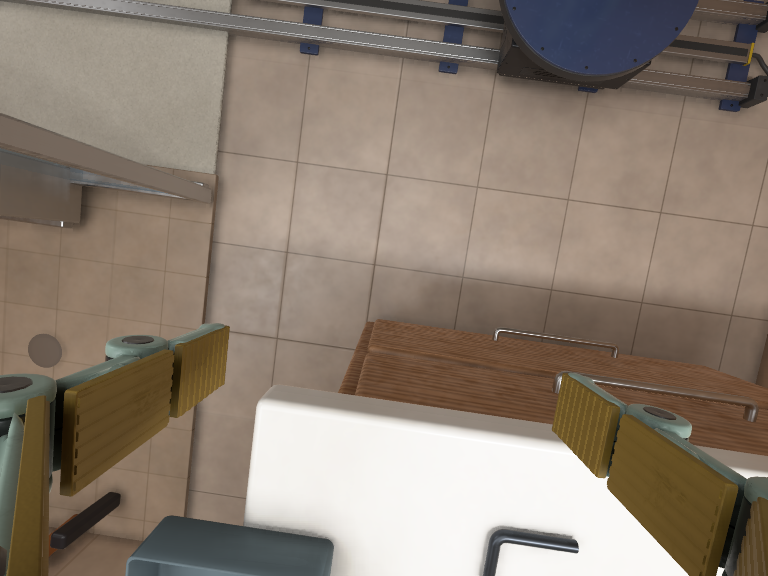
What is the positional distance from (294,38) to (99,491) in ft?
5.519

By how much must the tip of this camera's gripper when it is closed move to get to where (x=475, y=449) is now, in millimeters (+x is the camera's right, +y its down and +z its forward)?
(87, 114, 169)

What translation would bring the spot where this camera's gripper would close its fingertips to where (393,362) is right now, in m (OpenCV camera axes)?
(0.014, 0.096, 0.505)

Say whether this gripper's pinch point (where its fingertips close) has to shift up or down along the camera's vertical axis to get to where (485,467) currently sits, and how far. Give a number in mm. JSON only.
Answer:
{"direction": "down", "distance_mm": 133}

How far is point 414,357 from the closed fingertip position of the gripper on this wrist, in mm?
619

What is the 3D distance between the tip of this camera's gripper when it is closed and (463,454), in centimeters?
22.1

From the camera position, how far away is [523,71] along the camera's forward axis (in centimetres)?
105.0

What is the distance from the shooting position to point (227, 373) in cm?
127.2

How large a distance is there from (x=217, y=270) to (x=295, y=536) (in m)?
1.039

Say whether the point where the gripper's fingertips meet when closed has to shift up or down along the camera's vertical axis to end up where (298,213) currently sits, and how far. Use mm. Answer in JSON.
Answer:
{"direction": "up", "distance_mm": 297}

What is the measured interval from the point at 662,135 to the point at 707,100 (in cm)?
17.0

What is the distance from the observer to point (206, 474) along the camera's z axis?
130.9 centimetres

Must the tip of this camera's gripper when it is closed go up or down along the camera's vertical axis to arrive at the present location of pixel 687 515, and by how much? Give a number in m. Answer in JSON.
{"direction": "down", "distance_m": 0.021}

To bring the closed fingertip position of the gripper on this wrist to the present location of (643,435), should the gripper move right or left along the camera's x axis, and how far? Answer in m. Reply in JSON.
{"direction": "right", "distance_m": 0.089}

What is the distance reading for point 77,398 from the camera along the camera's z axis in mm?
102

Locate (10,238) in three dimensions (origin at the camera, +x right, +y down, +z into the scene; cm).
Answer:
(-125.3, -16.6, 121.9)

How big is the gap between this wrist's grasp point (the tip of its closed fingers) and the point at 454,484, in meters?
0.240

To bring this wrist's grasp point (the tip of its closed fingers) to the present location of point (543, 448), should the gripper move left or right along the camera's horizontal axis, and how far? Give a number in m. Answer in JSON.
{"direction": "right", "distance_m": 0.155}

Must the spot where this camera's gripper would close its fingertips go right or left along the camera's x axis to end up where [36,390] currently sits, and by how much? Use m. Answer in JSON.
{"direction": "left", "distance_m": 0.097}

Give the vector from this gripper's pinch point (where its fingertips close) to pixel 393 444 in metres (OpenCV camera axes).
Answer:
(0.005, 0.110, 0.171)
